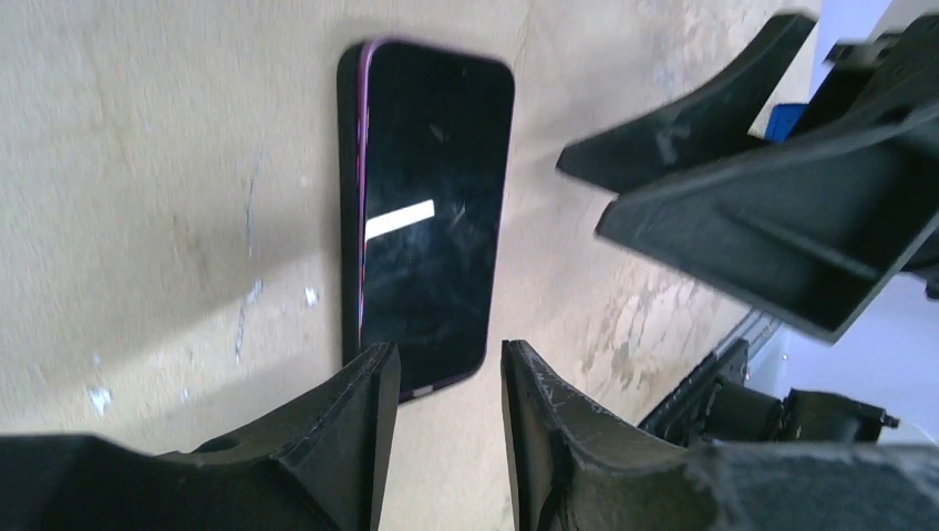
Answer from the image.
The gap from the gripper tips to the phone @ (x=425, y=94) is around 9.7 centimeters.
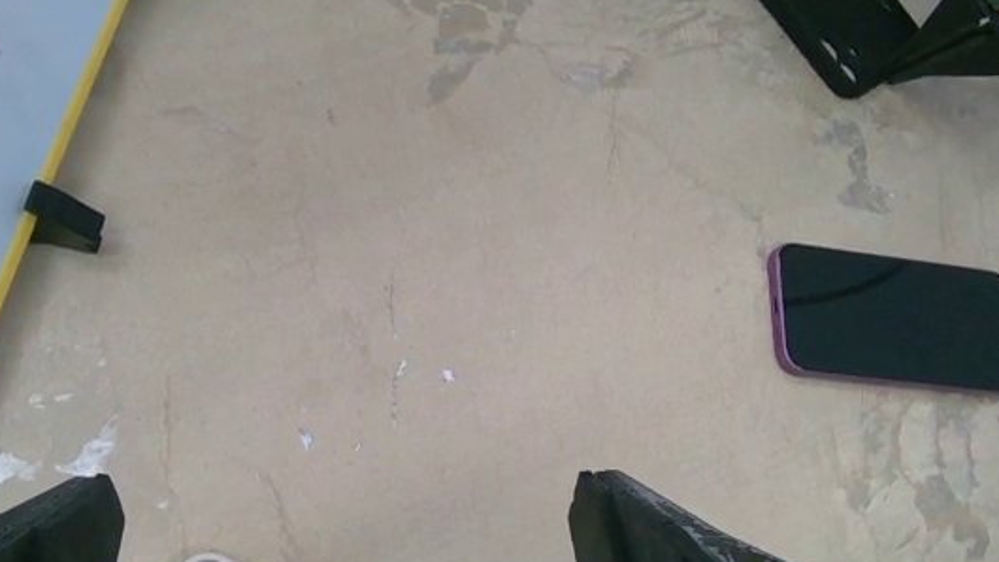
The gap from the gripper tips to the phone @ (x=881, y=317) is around 38.3 centimeters.
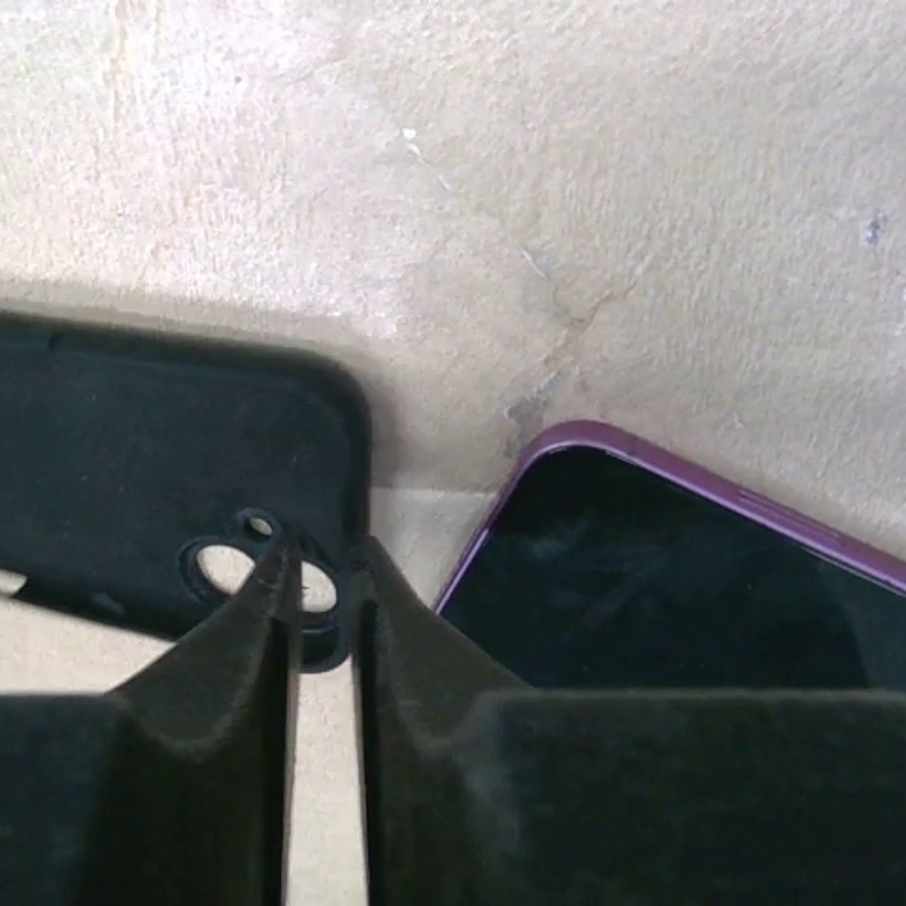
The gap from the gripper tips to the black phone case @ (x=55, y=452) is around 6.8 centimeters.
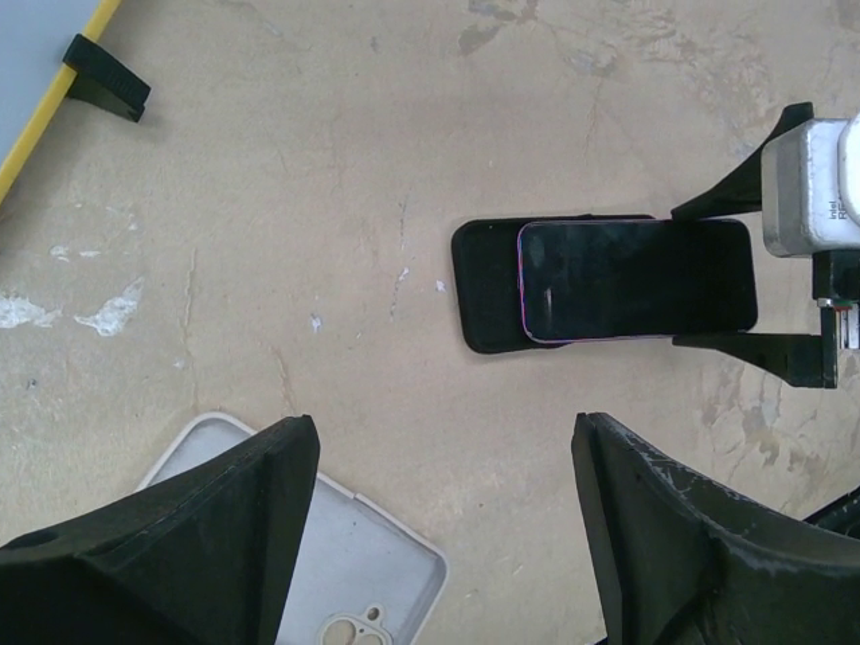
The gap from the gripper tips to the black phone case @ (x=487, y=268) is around 19.0 centimeters.
